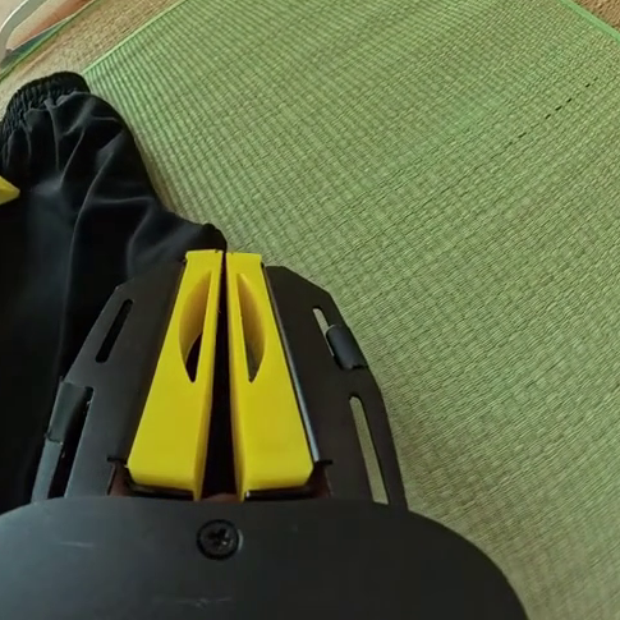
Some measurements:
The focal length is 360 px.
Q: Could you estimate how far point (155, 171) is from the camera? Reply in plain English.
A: The distance between the lens and point (155, 171) is 304 millimetres.
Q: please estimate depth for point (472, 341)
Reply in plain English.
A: Point (472, 341) is at a depth of 215 millimetres.
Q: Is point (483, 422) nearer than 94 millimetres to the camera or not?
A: no
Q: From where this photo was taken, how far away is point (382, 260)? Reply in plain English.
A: Point (382, 260) is at a depth of 239 millimetres.
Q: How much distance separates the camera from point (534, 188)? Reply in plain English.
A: From where the picture was taken, point (534, 188) is about 223 millimetres away.
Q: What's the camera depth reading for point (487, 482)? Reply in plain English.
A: Measured from the camera, point (487, 482) is 194 millimetres away.
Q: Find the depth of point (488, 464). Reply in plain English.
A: Looking through the camera, point (488, 464) is about 196 millimetres away.
